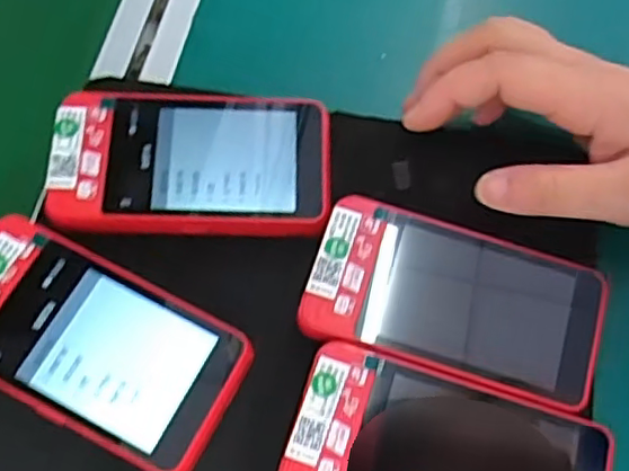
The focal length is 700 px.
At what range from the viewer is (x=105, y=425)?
26.3 cm

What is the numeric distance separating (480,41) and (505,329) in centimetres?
12.2

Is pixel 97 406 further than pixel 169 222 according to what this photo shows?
No

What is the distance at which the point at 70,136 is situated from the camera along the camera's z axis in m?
0.305

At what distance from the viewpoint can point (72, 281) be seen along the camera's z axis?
28.3 cm

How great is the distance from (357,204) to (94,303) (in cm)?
11.5

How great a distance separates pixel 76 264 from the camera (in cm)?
28.5

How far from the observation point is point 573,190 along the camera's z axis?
27.4 centimetres

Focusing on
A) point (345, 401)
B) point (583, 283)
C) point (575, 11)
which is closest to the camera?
point (345, 401)

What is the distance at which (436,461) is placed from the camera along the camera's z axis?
33.8 centimetres

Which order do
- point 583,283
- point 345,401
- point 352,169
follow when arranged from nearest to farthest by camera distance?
point 345,401, point 583,283, point 352,169

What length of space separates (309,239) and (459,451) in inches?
5.20

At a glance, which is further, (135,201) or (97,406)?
(135,201)

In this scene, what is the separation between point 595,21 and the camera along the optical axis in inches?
21.72

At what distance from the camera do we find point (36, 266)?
0.935 ft

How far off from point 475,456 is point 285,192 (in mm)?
161

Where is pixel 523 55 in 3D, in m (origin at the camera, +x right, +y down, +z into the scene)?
(0.085, -0.073, 0.283)

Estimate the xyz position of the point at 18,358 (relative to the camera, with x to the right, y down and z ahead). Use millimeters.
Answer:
(-114, 48, 271)

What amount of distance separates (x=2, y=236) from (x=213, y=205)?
0.282ft

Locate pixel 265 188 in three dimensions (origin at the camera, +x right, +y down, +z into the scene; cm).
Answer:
(-2.1, -2.0, 30.3)

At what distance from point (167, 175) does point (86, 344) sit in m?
0.079

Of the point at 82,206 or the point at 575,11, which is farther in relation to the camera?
the point at 575,11

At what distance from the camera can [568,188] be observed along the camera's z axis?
10.81 inches
